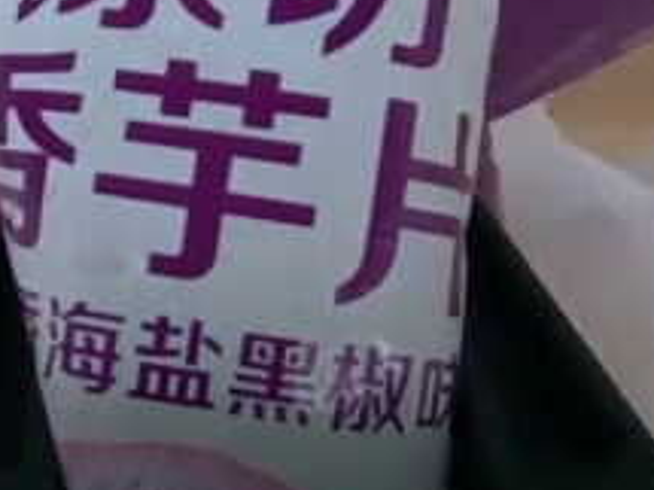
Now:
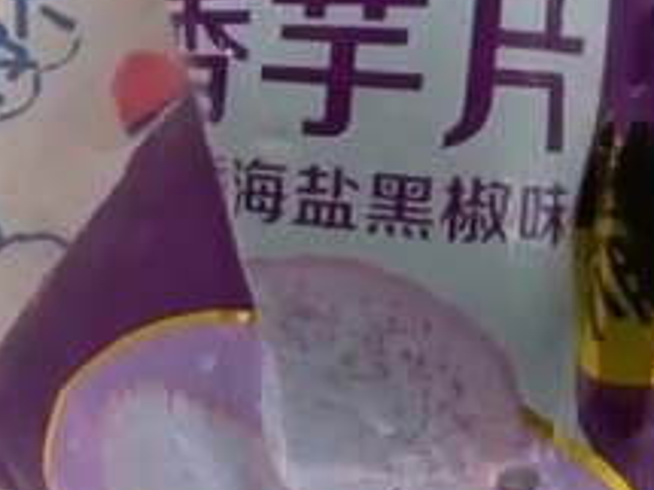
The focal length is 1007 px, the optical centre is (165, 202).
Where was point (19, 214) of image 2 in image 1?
out of view
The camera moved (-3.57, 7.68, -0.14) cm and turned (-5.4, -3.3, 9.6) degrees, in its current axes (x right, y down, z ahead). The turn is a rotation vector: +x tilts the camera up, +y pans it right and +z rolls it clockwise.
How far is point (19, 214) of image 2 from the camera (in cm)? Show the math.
In image 1: out of view, so can't triangulate
Depth ≈ 27.5 cm
